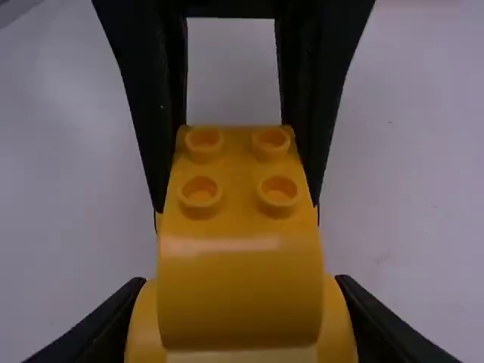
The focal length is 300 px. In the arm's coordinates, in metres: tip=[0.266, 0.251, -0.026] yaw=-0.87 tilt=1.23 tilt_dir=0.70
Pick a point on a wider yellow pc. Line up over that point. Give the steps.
Wider yellow pc: pixel (144, 333)
Going straight down, the gripper lands at: (245, 293)
Gap right in the image ≈ -0.023 m
Gap up in the image ≈ -0.019 m
Image right, in the arm's axes = (cos(yaw), sin(yaw)) = (cos(-0.87), sin(-0.87)) = (0.645, -0.764)
Image up, in the arm's axes = (-sin(yaw), cos(yaw)) = (0.764, 0.645)
Move = gap right · image right + gap up · image up = -0.023 · (0.645, -0.764) + (-0.019) · (0.764, 0.645) = (-0.029, 0.005) m
New position = tip + move = (0.266, 0.251) + (-0.029, 0.005) = (0.237, 0.256) m
Distance to move = √((-0.029)² + 0.005²) = 0.029 m
Lined up to begin with (within 0.02 m)? 0.029 ≥ 0.02, so no
